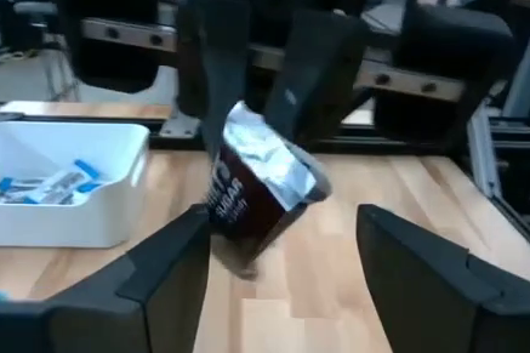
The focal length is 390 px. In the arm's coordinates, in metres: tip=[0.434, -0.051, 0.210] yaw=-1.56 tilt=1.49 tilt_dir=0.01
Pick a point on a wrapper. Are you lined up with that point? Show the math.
Wrapper: pixel (268, 177)
Where the gripper would land if lowered straight down: below the image
Error right in the image ≈ -0.007 m
Error up in the image ≈ -0.008 m (measured in the arm's xy plane; from this camera angle, the point appears above the landing spot)
Image right, in the arm's axes = (cos(yaw), sin(yaw)) = (cos(-1.56), sin(-1.56)) = (0.011, -1.000)
Image up, in the arm's axes = (-sin(yaw), cos(yaw)) = (1.000, 0.011)
Move = error right · image right + error up · image up = -0.007 · (0.011, -1.000) + (-0.008) · (1.000, 0.011) = (-0.008, 0.007) m
Target = tip + move = (0.434, -0.051) + (-0.008, 0.007) = (0.426, -0.044) m
Length of the move = √((-0.008)² + 0.007²) = 0.011 m
Lined up (within 0.02 m)? 0.011 < 0.02, so yes
